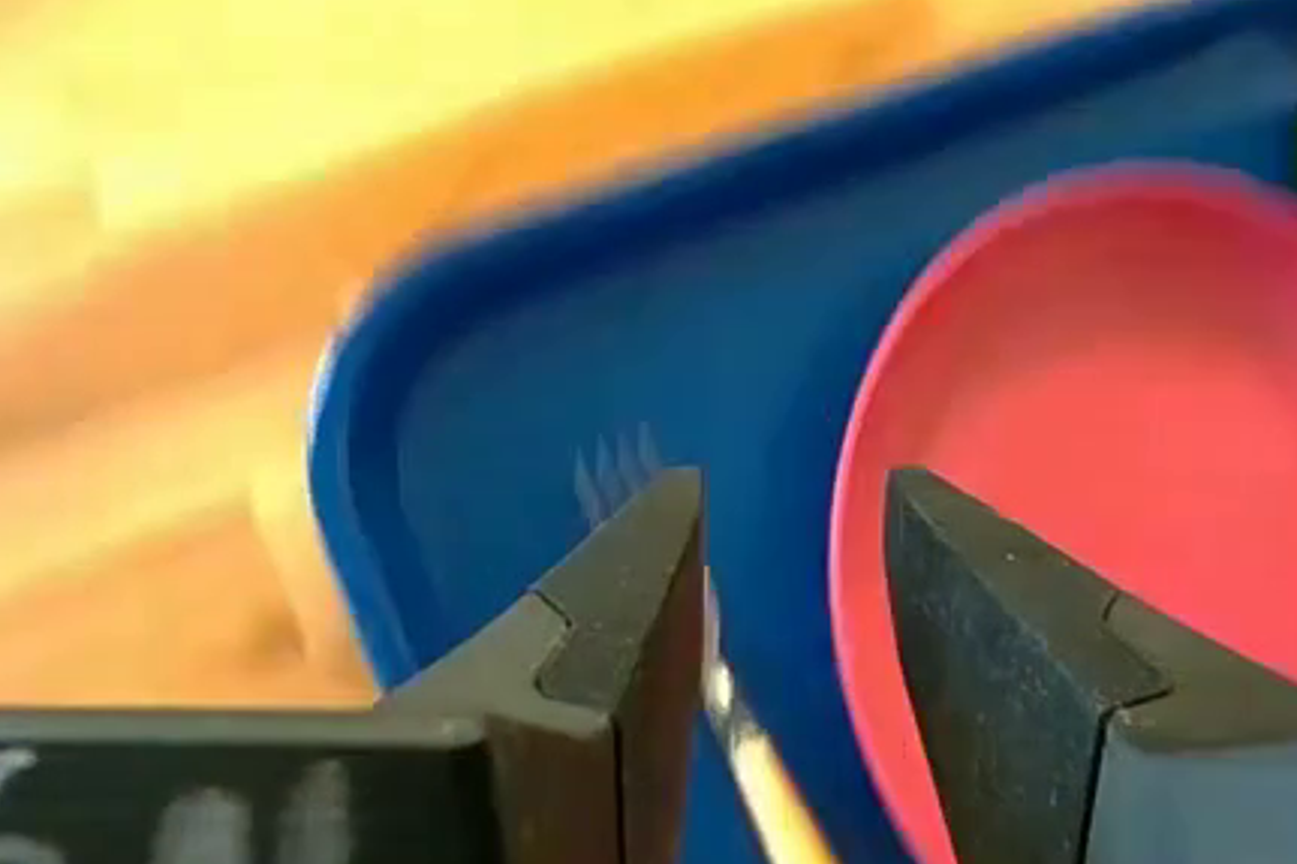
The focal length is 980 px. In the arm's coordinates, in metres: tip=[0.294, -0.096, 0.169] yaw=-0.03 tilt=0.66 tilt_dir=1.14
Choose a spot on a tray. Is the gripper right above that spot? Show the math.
Tray: at (672, 308)
Spot straight below the gripper: (575, 565)
Error right in the image ~ 0.028 m
Error up in the image ~ 0.079 m
Image right, in the arm's axes = (cos(yaw), sin(yaw)) = (cos(-0.03), sin(-0.03)) = (1.000, -0.030)
Image up, in the arm's axes = (-sin(yaw), cos(yaw)) = (0.030, 1.000)
Move = error right * image right + error up * image up = 0.028 * (1.000, -0.030) + 0.079 * (0.030, 1.000) = (0.030, 0.078) m
Target = tip + move = (0.294, -0.096) + (0.030, 0.078) = (0.324, -0.018) m
Length of the move = sqrt(0.030**2 + 0.078**2) = 0.084 m
Lined up (within 0.02 m)? 0.084 >= 0.02, so no
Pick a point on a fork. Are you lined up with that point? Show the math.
Fork: at (612, 477)
Spot straight below the gripper: (575, 565)
Error right in the image ~ 0.010 m
Error up in the image ~ 0.025 m
Image right, in the arm's axes = (cos(yaw), sin(yaw)) = (cos(-0.03), sin(-0.03)) = (1.000, -0.030)
Image up, in the arm's axes = (-sin(yaw), cos(yaw)) = (0.030, 1.000)
Move = error right * image right + error up * image up = 0.010 * (1.000, -0.030) + 0.025 * (0.030, 1.000) = (0.011, 0.025) m
Target = tip + move = (0.294, -0.096) + (0.011, 0.025) = (0.305, -0.071) m
Length of the move = sqrt(0.011**2 + 0.025**2) = 0.027 m
Lined up (within 0.02 m)? 0.027 >= 0.02, so no
